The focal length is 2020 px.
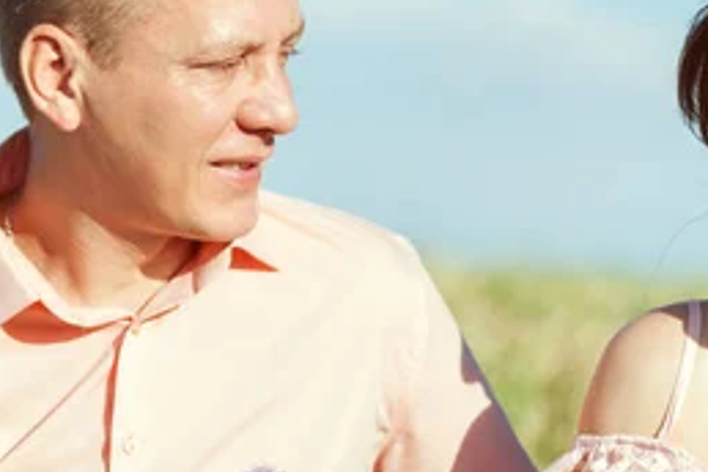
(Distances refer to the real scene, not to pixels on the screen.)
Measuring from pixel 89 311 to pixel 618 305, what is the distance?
6664 millimetres

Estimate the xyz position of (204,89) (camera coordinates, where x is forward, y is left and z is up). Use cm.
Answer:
(337, 24, 24)

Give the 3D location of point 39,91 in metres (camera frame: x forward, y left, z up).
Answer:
(3.49, 0.53, 0.24)

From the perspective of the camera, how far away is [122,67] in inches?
134

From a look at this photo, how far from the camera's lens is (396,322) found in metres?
3.63

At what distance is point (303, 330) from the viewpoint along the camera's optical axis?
354cm

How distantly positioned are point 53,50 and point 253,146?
15.4 inches

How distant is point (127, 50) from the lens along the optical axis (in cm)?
340

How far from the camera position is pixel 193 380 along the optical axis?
3469mm

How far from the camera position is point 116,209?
346 cm

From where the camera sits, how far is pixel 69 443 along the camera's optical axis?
3416mm

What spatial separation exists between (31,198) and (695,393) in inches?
47.3

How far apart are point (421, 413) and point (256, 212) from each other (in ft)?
1.73

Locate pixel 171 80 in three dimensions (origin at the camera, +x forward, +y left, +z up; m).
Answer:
(3.37, 0.30, 0.25)

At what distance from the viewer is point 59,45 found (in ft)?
11.4

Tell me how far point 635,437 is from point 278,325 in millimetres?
653

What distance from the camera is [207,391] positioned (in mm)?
3466

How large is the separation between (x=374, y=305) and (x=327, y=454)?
0.92 feet
